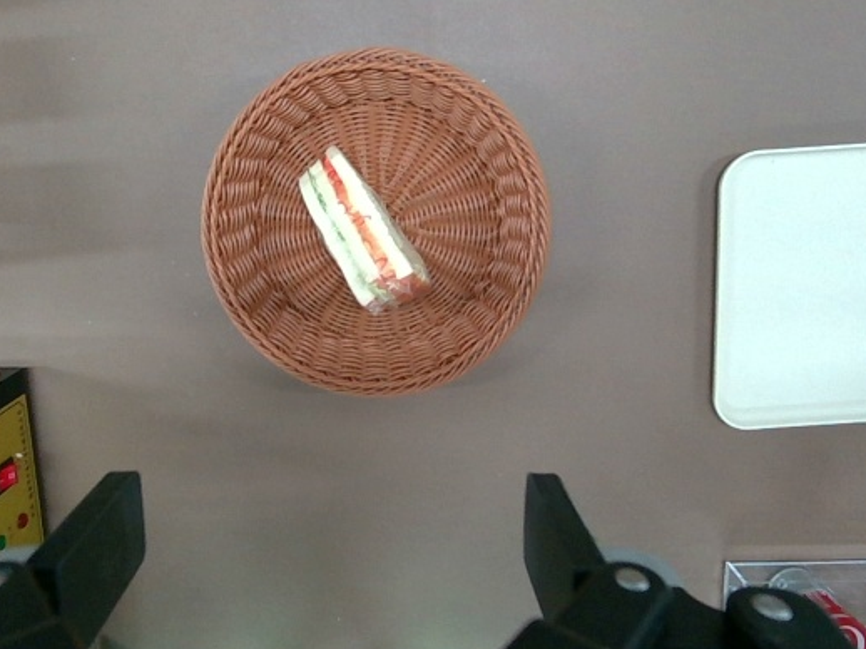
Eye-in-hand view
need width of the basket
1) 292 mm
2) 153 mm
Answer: 1)
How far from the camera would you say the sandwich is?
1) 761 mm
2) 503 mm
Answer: 2)
